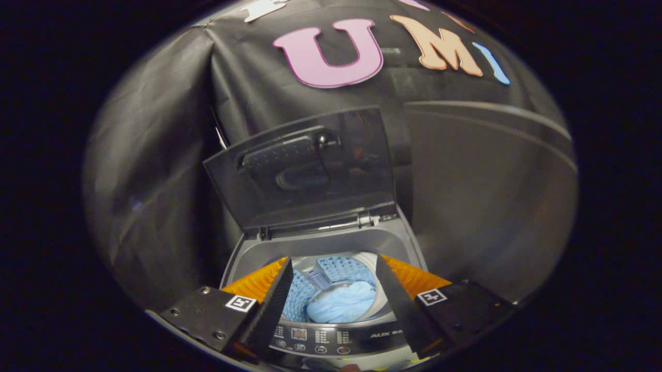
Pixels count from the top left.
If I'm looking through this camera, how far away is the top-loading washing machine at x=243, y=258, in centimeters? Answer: 31.1 cm
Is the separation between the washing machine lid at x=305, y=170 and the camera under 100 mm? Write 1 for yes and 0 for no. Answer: 0
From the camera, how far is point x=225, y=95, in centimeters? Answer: 35.0 cm
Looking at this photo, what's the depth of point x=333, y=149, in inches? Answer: 10.5 in
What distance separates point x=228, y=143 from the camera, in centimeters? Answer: 43.9 cm
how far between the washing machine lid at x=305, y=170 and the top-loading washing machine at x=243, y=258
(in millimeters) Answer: 263 mm
